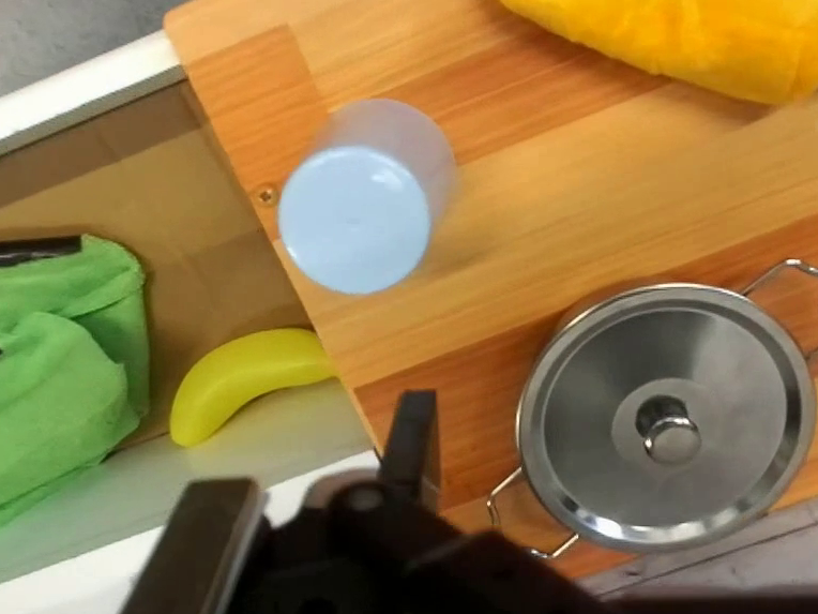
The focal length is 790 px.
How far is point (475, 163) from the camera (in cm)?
26.4
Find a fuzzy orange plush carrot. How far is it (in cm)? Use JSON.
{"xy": [732, 24], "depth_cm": 22.0}
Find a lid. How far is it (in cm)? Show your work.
Location: (666, 415)
Opposite edges: (521, 461), (808, 373)
Apparent size = √((808 - 521)² + (461 - 373)²) = 300 px
Actual size ≈ 10.2 cm
Distance = focal length × actual size / apparent size = 790 × 10.2 / 300 = 26.9 cm
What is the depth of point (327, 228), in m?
0.203
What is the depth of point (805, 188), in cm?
27.0
